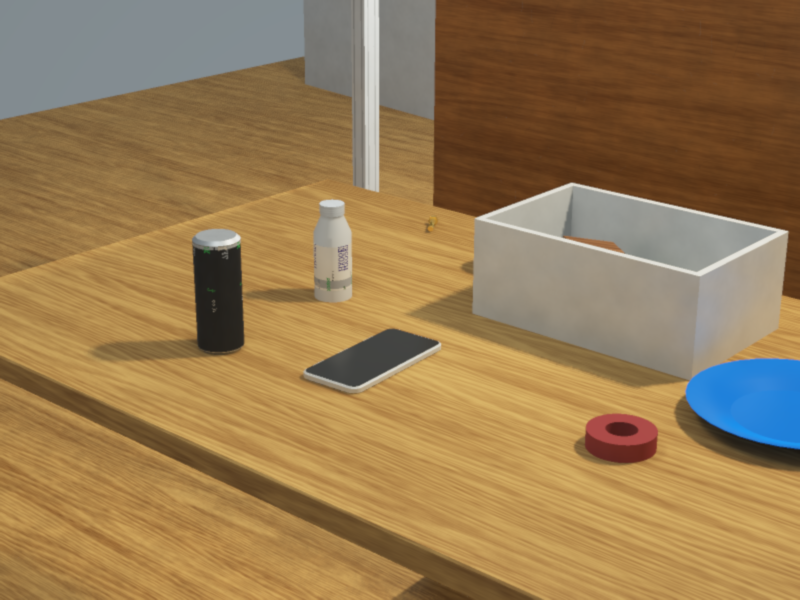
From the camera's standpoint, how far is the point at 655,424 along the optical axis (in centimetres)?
142.8

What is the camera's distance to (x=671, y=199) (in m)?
2.17

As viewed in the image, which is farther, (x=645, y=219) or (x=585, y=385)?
(x=645, y=219)

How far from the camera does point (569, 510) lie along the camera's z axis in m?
1.26

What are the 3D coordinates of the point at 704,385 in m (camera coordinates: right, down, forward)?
(0.317, 0.089, 1.478)

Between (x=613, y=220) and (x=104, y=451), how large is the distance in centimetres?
180.5

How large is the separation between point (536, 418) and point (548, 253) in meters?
0.24

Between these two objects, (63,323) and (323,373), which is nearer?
(323,373)

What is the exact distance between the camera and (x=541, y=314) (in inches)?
64.60

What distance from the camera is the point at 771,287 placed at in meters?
1.63

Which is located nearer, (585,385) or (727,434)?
(727,434)

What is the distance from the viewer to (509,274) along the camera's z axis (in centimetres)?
165.7

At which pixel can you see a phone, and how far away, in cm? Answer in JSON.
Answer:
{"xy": [372, 361], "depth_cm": 155.4}

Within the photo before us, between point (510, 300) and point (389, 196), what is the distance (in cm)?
54.5

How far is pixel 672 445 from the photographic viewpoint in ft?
4.54

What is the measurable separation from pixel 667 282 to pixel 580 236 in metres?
0.31

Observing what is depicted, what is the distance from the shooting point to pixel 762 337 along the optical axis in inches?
64.62

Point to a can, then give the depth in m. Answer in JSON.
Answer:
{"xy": [218, 291], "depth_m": 1.559}

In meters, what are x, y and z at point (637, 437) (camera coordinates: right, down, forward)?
(0.227, 0.132, 1.358)
